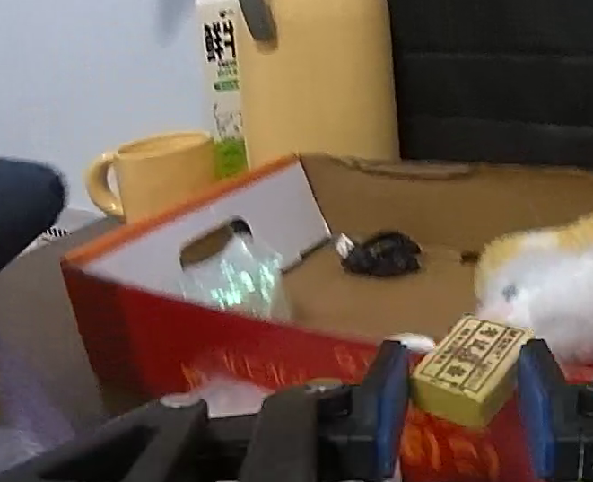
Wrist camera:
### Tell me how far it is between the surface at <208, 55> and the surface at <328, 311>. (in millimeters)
Roughly 375 millimeters in a straight line.

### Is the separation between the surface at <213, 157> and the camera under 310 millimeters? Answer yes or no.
no

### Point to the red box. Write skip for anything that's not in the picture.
<248, 354>

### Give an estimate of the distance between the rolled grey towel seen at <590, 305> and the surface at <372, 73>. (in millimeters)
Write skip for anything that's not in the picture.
skip

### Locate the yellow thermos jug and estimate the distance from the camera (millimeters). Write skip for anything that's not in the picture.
<313, 36>, 516 millimeters

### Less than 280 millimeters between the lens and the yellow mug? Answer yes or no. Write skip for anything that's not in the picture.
no

